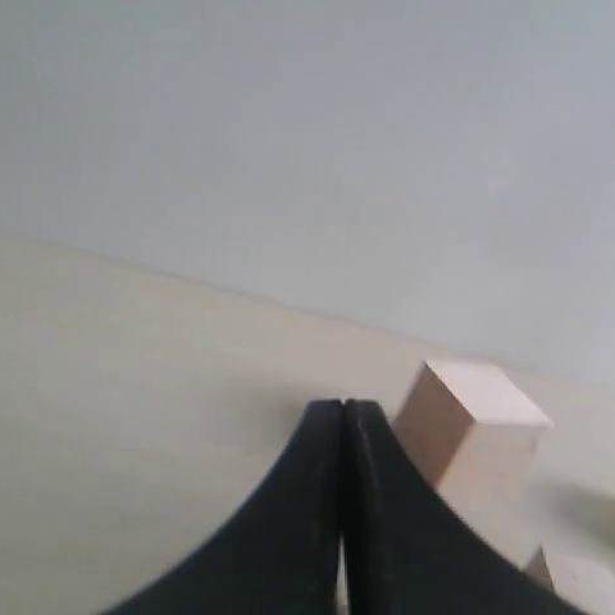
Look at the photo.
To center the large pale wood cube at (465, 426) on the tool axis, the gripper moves 8.9 cm right and 19.3 cm down.
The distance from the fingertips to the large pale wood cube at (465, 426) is 36.5 cm.
